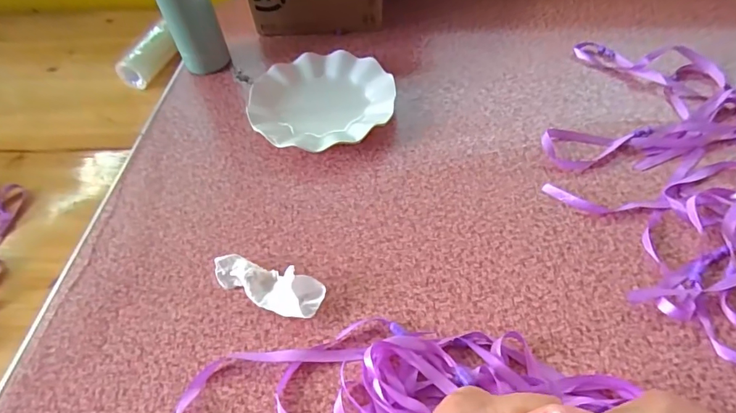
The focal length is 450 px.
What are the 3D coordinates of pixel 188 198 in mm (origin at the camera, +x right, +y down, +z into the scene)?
(-200, -9, 496)

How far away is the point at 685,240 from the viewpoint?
428 millimetres

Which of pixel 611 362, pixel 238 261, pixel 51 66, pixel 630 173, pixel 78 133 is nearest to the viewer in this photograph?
pixel 611 362

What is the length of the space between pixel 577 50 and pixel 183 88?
0.543 metres

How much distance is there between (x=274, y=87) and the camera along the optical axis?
1.903ft

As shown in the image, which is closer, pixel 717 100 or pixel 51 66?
pixel 717 100

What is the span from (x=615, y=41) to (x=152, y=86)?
0.666 metres

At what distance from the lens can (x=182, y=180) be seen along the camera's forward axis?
0.514m

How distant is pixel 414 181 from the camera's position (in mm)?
495

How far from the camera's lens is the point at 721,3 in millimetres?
653

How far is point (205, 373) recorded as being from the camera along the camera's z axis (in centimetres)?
37.8

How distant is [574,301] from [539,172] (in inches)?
5.92

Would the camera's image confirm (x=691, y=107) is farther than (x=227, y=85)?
No

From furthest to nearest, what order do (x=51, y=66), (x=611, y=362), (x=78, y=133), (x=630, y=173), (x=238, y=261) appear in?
(x=51, y=66)
(x=78, y=133)
(x=630, y=173)
(x=238, y=261)
(x=611, y=362)

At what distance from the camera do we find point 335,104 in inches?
22.51

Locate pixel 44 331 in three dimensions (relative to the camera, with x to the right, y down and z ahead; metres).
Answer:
(-0.297, 0.115, 0.407)

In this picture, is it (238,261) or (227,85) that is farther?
(227,85)

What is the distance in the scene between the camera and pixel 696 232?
0.427 m

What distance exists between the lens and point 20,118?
2.020 feet

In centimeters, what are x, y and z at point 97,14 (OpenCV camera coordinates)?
(-50.5, -35.9, 82.3)

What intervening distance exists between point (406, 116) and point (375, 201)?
13.9cm

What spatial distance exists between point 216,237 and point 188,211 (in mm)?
52

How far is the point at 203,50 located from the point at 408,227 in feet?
1.244
